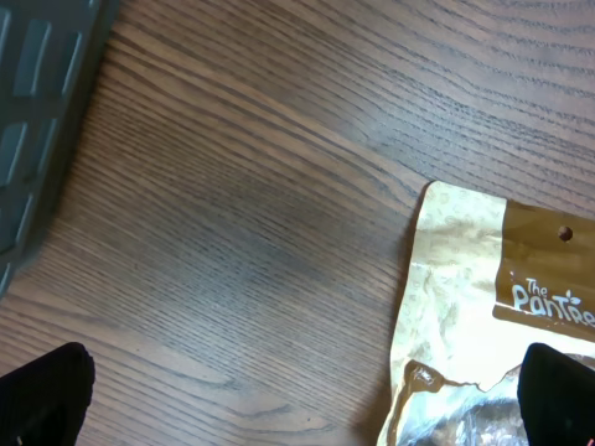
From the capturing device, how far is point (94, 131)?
8.58 inches

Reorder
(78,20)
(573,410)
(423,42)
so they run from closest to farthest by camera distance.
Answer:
1. (573,410)
2. (78,20)
3. (423,42)

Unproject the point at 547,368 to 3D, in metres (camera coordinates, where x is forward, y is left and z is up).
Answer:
(0.078, -0.049, -0.029)

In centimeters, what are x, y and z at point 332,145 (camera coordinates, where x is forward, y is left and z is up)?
(21.2, -1.9, 4.1)

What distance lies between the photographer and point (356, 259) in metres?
0.228

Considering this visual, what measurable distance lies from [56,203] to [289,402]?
0.184 m

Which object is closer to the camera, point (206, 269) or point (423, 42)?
point (423, 42)

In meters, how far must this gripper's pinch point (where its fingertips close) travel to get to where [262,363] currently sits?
0.165

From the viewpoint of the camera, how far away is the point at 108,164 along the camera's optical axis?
222mm

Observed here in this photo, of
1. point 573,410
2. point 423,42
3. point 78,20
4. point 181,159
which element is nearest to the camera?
point 573,410

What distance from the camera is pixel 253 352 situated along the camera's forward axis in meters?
0.248

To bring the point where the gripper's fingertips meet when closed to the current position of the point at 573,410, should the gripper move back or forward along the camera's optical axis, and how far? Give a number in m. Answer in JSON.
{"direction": "back", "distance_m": 0.026}

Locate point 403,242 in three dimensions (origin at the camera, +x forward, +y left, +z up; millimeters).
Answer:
(223, -59, -11)

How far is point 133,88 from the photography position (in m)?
0.211

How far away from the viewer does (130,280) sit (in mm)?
240

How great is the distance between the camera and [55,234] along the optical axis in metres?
0.235

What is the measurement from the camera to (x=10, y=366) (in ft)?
0.858

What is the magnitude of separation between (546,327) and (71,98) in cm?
24.9

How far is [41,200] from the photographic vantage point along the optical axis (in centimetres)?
19.6

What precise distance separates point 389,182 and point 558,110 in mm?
91

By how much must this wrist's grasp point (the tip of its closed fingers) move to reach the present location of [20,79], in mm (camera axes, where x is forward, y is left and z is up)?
(40, 93, 82)

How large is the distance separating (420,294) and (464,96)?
104 millimetres

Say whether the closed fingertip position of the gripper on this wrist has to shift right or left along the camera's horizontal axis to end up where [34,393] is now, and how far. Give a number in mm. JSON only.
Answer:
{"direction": "left", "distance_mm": 50}

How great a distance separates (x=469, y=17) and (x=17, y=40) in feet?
0.617

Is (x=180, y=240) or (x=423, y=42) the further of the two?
(x=180, y=240)

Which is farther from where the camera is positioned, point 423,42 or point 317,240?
point 317,240

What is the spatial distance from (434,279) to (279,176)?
9.7 cm
